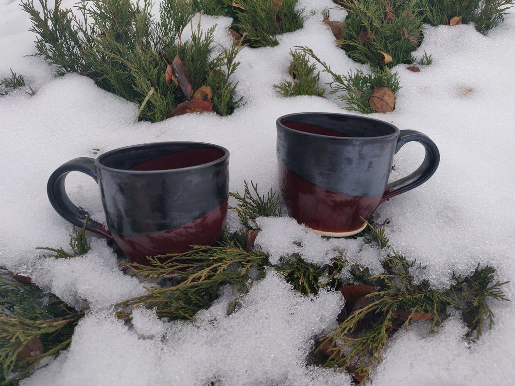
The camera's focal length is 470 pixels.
How much greater is the camera distance to the curved handle loop at [65, 200] than to the mug rim at [164, 170]?
The curved handle loop at [65, 200] is 2.2 inches farther back.
From the camera, how far is the unglazed clay foot ring at [340, 233]?
It's roughly 14.3 inches from the lens.
How far is the coffee mug at [152, 196] from where the picture was taken?
12.1 inches or so.
Out of the surface at [11, 279] and the surface at [258, 210], which one is the farther away?
The surface at [258, 210], by depth.
